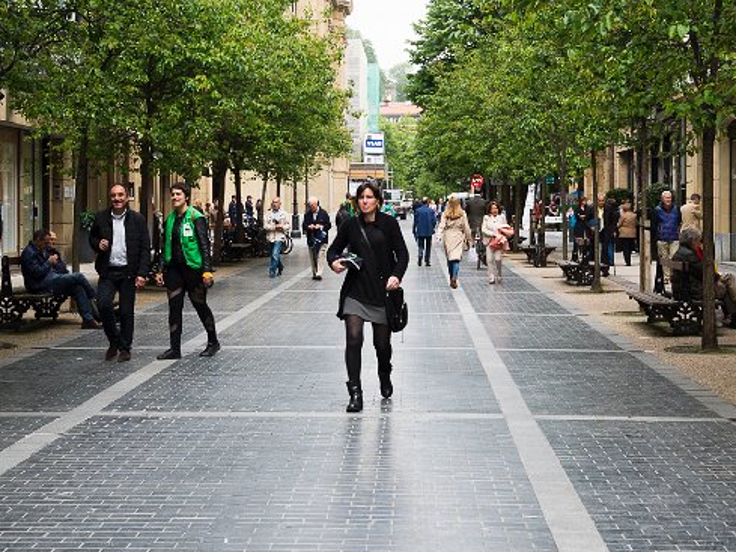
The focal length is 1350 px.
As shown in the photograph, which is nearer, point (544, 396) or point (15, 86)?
point (544, 396)

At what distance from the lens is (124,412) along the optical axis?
34.9 ft

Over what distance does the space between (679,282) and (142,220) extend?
23.7 ft

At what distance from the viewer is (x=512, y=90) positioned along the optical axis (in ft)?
112

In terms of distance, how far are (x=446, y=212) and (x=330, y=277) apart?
385 centimetres

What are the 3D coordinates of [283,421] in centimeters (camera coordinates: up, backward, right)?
(-109, -1012, -63)

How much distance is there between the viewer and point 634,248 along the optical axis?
3827cm

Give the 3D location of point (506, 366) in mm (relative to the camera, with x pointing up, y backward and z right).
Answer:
(-910, -13722, 1397)

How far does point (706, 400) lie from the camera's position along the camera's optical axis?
37.5 feet

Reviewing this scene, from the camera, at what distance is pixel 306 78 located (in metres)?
37.6

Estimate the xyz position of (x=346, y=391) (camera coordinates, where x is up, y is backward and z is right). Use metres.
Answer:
(-1.00, -11.76, -0.18)

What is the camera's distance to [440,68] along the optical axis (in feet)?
171

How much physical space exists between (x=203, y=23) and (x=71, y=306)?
5.44 meters

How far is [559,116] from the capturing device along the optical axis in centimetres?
3055

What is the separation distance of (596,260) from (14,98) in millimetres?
11727

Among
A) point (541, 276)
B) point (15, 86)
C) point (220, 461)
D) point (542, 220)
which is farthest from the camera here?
point (542, 220)

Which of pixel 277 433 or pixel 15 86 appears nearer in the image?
pixel 277 433

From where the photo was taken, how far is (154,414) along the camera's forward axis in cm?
1054

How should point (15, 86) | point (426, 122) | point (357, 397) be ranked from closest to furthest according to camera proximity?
1. point (357, 397)
2. point (15, 86)
3. point (426, 122)

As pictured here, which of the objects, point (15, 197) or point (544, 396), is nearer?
point (544, 396)

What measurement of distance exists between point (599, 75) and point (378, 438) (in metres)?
7.14

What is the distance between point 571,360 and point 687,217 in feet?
24.2

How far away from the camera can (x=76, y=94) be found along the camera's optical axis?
19.2m
